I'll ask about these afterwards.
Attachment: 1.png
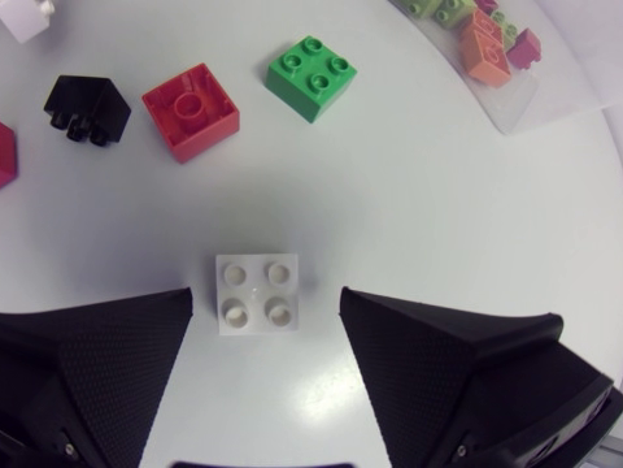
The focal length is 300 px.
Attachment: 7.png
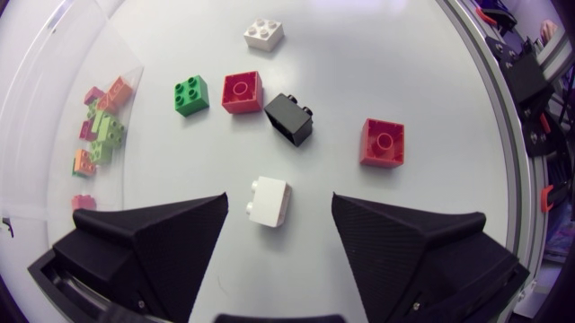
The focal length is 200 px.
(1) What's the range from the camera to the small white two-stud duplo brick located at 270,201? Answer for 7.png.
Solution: Roughly 13.1 cm from the viewpoint.
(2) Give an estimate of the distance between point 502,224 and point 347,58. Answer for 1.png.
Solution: About 14.4 cm, straight-line.
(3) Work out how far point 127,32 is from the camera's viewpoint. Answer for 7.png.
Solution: 31.3 cm or so.
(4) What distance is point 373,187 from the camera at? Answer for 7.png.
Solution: The camera is 15.0 cm from point 373,187.
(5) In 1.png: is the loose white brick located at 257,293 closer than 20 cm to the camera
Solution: yes
